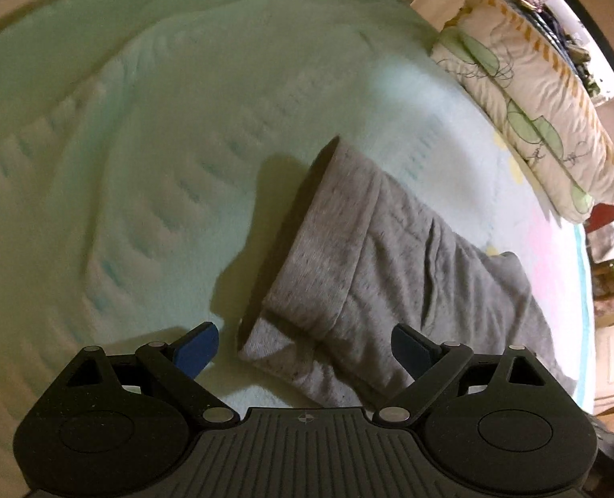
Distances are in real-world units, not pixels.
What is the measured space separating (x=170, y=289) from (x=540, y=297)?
1.750 ft

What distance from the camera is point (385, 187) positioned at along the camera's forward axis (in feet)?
0.669

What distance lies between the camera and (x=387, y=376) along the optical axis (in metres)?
0.159

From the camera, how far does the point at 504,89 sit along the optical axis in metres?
0.507

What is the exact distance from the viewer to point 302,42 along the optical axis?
299 mm

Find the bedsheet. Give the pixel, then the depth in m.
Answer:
(148, 160), 0.164 m

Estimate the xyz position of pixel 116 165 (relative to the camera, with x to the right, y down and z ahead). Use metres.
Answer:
(-0.116, -0.053, 0.152)

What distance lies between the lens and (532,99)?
1.524 ft

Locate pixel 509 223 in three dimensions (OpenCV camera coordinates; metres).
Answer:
(0.323, -0.044, 0.399)

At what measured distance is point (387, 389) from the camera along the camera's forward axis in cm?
15.8

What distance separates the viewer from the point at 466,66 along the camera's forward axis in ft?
1.690

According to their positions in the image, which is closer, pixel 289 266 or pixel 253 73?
pixel 289 266

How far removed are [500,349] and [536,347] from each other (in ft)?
0.375

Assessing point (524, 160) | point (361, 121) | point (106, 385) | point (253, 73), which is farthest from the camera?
point (524, 160)

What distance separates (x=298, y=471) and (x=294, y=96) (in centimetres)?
27.3

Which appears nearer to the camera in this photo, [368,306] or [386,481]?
[386,481]

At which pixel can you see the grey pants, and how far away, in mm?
(388, 268), 186 mm

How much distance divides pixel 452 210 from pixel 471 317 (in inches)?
5.19

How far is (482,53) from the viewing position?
46.4cm
